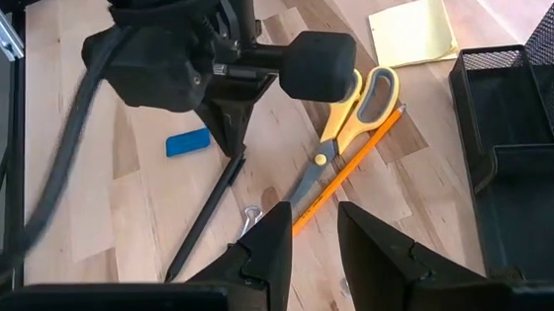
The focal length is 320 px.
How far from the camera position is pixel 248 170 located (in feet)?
1.013

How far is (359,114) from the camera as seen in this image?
11.77 inches

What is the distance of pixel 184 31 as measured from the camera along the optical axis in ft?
0.521

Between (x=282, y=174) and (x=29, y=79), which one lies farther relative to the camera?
(x=29, y=79)

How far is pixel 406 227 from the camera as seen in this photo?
259mm

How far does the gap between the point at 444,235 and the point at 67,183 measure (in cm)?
36.9

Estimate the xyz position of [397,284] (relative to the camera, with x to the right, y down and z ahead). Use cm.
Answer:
(2.3, 2.5, 6.1)

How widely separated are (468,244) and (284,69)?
0.646 feet

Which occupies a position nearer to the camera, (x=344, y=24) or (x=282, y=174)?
(x=282, y=174)

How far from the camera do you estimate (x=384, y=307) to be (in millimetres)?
67

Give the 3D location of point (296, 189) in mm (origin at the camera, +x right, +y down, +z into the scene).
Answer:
(18, 31, 291)

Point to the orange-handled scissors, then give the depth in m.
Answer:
(342, 118), 0.301 m

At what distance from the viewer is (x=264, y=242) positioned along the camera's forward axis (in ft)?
0.243

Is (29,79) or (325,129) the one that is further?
(29,79)

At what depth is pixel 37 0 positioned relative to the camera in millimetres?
495

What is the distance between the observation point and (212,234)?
29.0cm

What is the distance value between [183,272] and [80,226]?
0.122 m

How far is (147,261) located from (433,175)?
0.264 m
